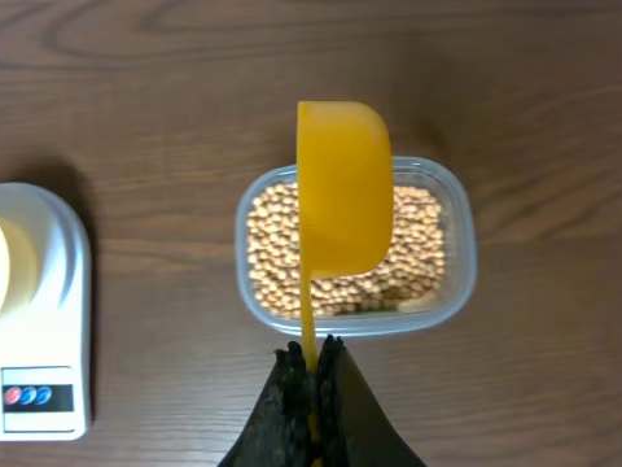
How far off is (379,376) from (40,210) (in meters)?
0.315

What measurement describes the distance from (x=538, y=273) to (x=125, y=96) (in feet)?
1.319

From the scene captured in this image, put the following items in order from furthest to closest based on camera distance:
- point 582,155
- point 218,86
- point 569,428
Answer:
1. point 218,86
2. point 582,155
3. point 569,428

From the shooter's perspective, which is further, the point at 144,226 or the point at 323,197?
the point at 144,226

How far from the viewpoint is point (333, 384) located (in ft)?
0.245

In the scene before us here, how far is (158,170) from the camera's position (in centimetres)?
38.5

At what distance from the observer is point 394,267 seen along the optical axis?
1.031 ft

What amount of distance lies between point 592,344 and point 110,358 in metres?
0.399

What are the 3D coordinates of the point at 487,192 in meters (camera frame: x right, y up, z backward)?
(0.148, 0.034, -0.355)

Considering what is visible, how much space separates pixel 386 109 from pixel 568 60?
0.161 m

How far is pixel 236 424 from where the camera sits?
1.142 feet

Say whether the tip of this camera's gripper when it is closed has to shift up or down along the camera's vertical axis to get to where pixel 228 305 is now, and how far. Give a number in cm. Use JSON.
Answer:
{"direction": "down", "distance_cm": 2.8}

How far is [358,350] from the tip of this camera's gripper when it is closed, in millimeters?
263

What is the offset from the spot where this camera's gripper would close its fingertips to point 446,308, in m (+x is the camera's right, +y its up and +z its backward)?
(0.090, -0.014, -0.181)

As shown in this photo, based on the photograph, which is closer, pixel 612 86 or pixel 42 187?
pixel 612 86

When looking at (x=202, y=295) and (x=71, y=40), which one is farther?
(x=71, y=40)

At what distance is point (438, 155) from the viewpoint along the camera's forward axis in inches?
14.28

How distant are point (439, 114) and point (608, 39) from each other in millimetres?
158

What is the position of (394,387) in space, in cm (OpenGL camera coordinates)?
(6.7, -12.4, -34.1)

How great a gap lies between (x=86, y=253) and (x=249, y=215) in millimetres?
172

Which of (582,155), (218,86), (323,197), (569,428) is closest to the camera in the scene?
(323,197)

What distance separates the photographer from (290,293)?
11.41 inches

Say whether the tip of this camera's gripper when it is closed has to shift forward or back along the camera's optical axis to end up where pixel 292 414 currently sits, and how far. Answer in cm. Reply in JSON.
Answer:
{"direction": "back", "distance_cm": 2.5}

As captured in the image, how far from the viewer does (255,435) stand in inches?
2.52

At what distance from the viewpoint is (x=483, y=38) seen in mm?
374

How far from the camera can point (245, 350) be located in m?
0.356

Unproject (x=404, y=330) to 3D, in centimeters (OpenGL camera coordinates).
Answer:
(6.2, -6.4, -27.9)
